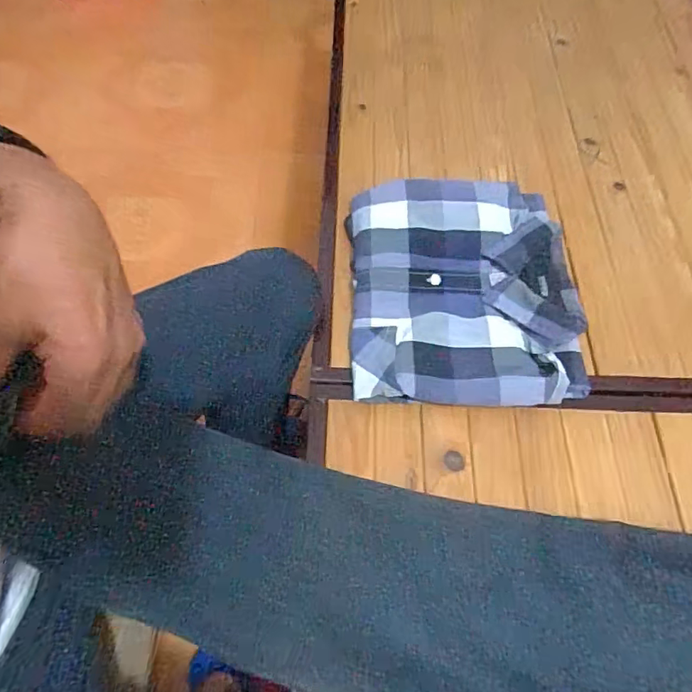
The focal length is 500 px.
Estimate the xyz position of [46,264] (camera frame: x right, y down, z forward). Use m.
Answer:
(-0.155, -0.042, 0.258)

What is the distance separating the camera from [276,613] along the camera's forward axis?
1.450ft

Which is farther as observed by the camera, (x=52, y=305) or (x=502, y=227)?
(x=502, y=227)

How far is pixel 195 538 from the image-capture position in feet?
1.494

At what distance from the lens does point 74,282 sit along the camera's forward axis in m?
0.261

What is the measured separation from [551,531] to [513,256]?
0.304 metres

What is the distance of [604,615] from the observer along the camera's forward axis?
0.434 meters

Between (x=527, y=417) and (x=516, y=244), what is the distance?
0.680 ft

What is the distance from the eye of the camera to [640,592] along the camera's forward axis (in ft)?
1.443

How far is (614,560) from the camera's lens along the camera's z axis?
1.485ft

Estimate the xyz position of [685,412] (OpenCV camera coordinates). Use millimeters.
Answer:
(368, 72, 542)

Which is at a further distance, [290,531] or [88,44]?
[88,44]

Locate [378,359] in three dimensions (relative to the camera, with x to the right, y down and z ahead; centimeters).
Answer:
(3.4, 1.4, 52.8)

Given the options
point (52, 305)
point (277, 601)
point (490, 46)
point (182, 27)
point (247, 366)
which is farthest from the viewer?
point (182, 27)

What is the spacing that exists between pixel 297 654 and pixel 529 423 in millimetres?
316

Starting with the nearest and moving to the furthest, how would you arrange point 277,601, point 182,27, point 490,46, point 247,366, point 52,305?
point 52,305
point 277,601
point 247,366
point 490,46
point 182,27

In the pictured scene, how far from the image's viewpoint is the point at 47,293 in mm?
254

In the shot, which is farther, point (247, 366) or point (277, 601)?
point (247, 366)

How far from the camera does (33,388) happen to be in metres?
0.261

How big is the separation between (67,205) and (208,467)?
27.5 centimetres

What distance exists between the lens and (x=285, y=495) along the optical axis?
0.475 m

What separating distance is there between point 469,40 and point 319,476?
73.6 centimetres

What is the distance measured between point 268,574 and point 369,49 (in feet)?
2.628
